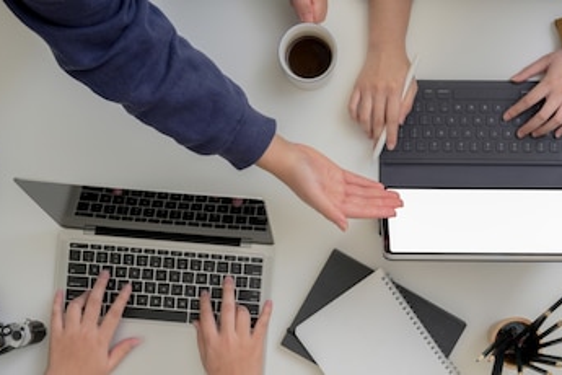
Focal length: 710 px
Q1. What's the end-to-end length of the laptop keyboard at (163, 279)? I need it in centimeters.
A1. 26.7 centimetres

